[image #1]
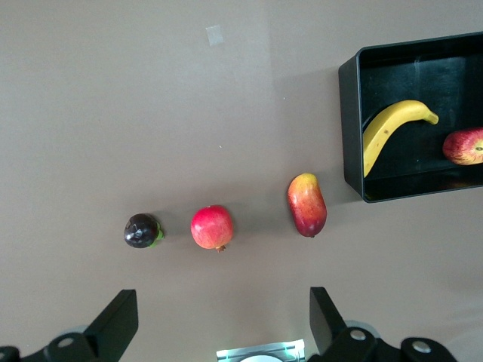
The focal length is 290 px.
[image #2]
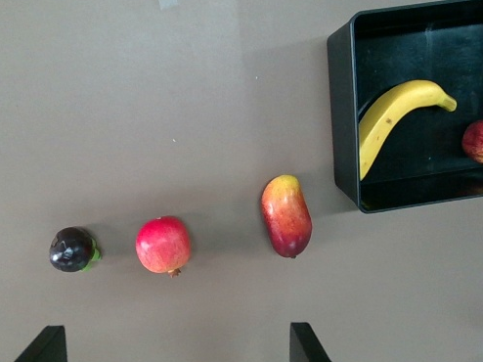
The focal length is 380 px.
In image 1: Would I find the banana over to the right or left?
right
